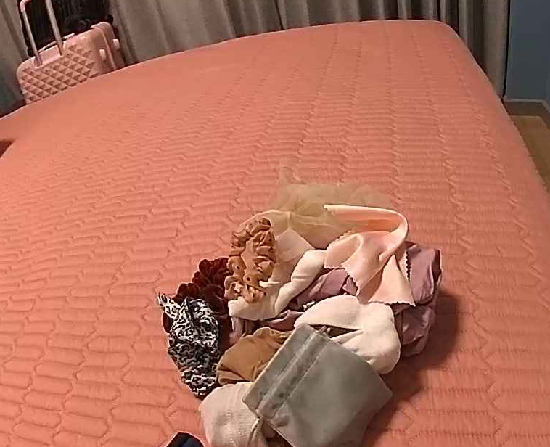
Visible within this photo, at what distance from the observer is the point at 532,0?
1354 mm

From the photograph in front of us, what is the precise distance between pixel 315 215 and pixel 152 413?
0.706 ft

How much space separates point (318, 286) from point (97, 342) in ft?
0.820

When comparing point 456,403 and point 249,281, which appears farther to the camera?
point 249,281

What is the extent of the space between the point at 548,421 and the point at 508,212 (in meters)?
0.246

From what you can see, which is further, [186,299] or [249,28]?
[249,28]

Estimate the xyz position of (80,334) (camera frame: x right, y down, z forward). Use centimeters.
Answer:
(-21.9, 10.8, 44.7)

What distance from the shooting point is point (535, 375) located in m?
0.281

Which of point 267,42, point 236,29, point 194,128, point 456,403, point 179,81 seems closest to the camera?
point 456,403

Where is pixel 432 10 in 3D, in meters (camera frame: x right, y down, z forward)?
(0.532, -0.828, 1.480)

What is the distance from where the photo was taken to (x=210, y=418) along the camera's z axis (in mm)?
283

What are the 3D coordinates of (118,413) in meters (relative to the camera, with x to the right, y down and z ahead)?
(-0.147, 0.157, 0.354)

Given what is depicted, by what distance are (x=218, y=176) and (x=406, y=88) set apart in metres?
0.369

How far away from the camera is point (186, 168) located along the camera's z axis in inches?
26.11

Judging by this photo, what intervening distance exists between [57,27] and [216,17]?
0.665 meters

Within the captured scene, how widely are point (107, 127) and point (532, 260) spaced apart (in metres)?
0.884

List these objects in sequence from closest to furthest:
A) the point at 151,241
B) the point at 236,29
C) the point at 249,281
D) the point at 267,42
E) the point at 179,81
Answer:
the point at 249,281 < the point at 151,241 < the point at 179,81 < the point at 267,42 < the point at 236,29

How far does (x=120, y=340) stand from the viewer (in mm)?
423

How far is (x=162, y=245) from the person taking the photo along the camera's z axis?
52.6 centimetres

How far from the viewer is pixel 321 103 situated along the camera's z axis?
29.30 inches

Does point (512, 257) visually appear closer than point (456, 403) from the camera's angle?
No

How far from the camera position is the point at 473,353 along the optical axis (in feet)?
1.018

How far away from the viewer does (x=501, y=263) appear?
14.91 inches
